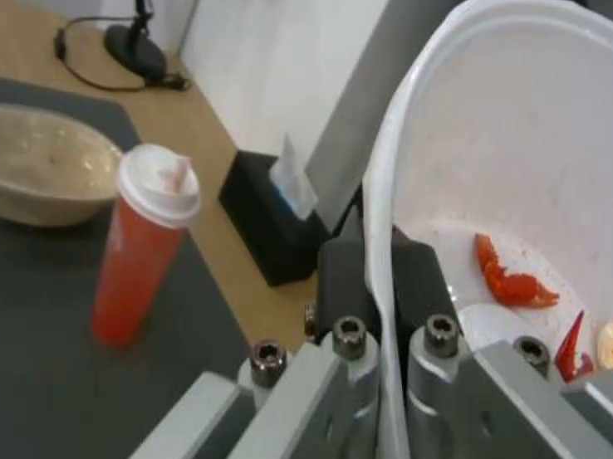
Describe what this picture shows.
A gripper holds the rim of a white container with red food-like scraps inside, beside a table with a red cup with a white lid, a pale bowl, a black box with a tissue-like white piece sticking out, and a black stand with a cable.
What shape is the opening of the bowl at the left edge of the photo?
The bowl's opening is round.
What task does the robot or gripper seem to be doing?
Holding a container by its rim
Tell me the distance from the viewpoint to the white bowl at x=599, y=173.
~19.4 centimetres
